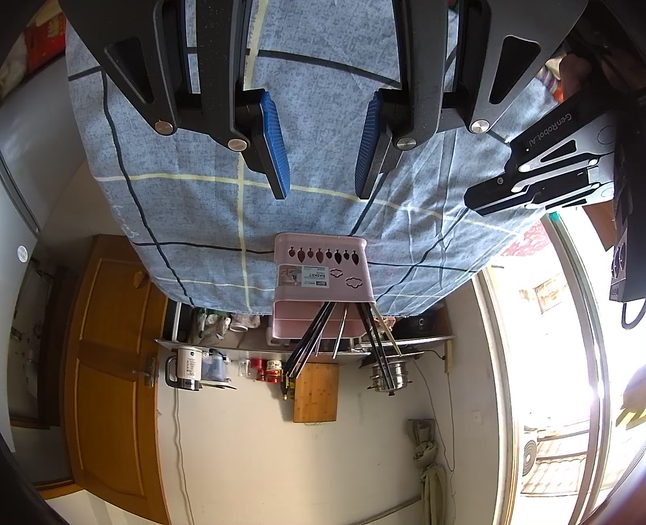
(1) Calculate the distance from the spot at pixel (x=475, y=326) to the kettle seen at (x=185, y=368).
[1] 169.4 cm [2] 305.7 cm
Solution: [1] 169.4 cm
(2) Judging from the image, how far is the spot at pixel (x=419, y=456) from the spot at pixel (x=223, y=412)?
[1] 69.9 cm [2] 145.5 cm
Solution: [2] 145.5 cm
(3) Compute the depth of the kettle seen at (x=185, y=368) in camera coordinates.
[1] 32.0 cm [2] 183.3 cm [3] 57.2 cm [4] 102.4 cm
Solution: [4] 102.4 cm
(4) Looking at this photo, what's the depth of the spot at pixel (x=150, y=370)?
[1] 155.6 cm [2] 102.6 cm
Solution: [2] 102.6 cm
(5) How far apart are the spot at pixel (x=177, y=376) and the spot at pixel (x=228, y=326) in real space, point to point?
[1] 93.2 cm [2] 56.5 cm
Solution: [2] 56.5 cm
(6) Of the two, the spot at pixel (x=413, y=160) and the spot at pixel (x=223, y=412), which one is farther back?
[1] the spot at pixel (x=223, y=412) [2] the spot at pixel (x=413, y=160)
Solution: [1] the spot at pixel (x=223, y=412)
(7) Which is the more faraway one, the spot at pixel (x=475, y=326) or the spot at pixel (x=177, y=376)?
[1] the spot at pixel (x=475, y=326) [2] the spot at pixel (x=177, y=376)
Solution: [1] the spot at pixel (x=475, y=326)
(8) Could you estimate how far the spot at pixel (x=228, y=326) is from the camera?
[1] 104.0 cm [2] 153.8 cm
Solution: [2] 153.8 cm
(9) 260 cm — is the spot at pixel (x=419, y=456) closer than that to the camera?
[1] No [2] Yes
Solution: [2] Yes
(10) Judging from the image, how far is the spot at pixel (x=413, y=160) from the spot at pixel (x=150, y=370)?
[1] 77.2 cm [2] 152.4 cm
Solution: [2] 152.4 cm
